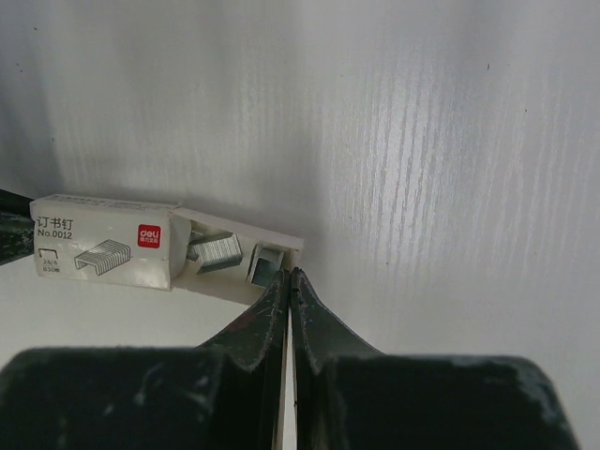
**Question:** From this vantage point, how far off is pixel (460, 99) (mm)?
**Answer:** 133

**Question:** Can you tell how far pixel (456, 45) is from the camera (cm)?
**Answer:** 12.7

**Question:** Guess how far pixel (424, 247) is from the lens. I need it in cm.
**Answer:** 15.2

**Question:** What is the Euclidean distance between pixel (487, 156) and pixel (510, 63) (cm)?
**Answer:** 3.3

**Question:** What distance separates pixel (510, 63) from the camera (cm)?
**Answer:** 12.8

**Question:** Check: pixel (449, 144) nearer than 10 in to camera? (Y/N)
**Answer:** Y.

